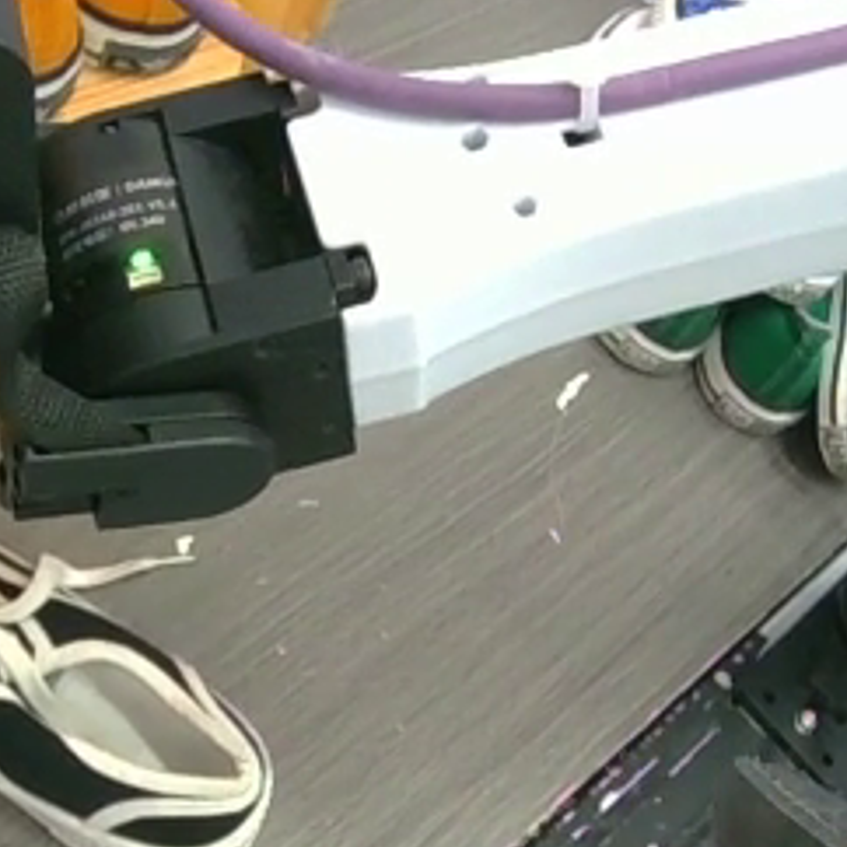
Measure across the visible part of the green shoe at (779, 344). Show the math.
Physical size ≈ 5.5 cm
Endpoints: (725, 319), (824, 365)
Size in the image = √((824 - 725)² + (365 - 319)²) = 109 px
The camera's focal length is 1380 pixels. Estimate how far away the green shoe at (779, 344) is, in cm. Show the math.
Distance from the camera = focal length · physical size / size in the image = 1380 · 5.5 / 109 = 69.6 cm
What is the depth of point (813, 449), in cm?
75.1
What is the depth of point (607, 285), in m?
0.29
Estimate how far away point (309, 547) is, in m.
0.62
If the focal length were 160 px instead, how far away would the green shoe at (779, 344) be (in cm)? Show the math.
Distance from the camera = focal length · physical size / size in the image = 160 · 5.5 / 109 = 8.1 cm
